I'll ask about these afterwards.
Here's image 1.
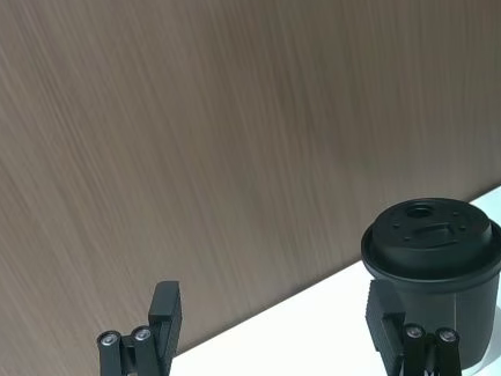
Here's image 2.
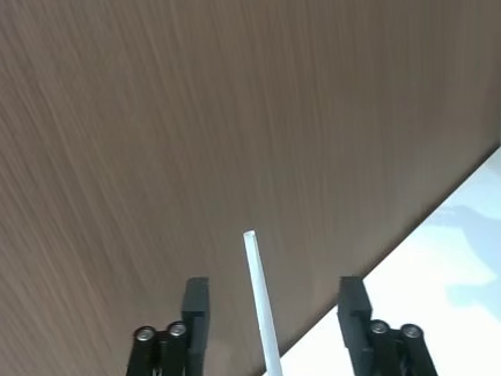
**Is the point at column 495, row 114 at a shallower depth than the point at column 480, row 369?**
No.

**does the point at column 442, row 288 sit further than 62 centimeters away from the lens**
No.

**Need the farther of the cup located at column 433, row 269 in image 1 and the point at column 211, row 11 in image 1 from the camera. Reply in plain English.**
The point at column 211, row 11 in image 1, by depth.

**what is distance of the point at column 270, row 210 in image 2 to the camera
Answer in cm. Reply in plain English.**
36.3 centimeters from the camera.

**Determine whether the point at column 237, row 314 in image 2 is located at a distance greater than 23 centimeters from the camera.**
Yes.

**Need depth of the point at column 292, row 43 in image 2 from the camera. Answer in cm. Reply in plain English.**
The depth is 33.1 centimeters.

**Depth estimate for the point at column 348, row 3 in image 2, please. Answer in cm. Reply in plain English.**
36.0 centimeters or so.

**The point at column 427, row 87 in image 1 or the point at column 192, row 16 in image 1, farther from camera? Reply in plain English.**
My answer is the point at column 427, row 87 in image 1.

